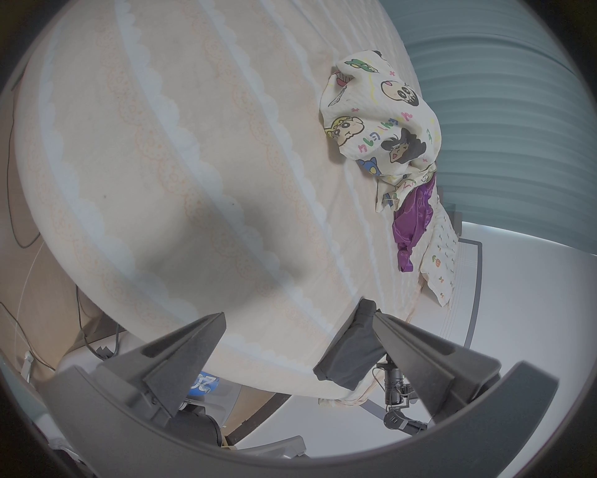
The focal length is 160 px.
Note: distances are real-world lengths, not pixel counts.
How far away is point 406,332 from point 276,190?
0.14 meters

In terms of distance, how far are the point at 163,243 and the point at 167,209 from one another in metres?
0.02

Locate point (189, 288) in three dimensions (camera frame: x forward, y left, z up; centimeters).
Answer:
(10.1, 7.9, -3.6)

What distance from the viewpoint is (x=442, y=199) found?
122.7cm

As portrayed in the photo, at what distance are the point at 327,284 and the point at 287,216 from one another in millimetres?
114

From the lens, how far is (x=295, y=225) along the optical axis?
160mm

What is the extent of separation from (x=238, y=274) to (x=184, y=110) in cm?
12.9

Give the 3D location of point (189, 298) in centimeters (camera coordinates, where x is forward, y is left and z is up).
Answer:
(10.1, 8.0, -4.4)

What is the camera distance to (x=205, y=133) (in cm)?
9.0

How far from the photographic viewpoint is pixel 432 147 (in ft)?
0.47

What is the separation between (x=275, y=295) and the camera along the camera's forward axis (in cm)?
15.6

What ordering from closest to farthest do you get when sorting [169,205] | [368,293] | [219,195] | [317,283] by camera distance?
[169,205] → [219,195] → [317,283] → [368,293]

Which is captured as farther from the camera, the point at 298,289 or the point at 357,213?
the point at 357,213

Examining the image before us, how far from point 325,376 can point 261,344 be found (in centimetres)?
16.7

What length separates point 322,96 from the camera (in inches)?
5.87

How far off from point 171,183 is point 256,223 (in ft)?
0.23

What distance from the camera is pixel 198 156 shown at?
9.2 cm

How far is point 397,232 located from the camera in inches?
13.70

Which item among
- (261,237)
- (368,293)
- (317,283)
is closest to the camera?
(261,237)

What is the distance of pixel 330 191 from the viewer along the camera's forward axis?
18.5 cm

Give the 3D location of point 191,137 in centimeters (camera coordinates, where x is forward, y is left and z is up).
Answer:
(8.5, 7.2, 6.9)

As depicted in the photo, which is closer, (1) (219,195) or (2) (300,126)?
(1) (219,195)

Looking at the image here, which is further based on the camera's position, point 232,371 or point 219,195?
point 232,371
